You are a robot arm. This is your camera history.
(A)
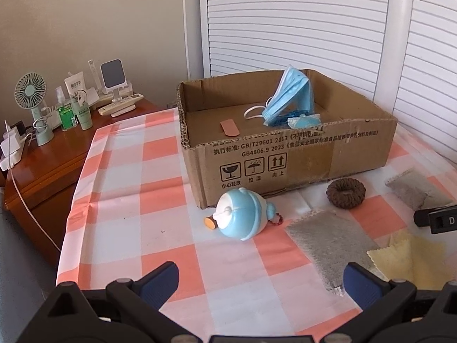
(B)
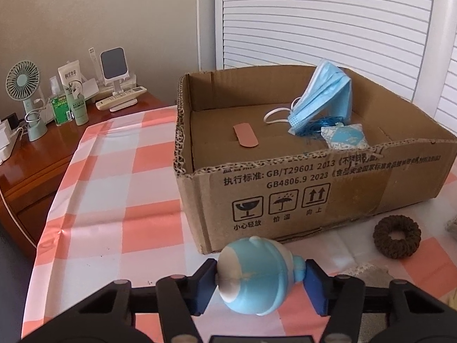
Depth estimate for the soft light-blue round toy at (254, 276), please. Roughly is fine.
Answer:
~13cm
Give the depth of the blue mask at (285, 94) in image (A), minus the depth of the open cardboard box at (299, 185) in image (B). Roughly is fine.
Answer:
19cm
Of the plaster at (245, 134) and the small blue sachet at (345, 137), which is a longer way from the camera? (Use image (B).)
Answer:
the plaster
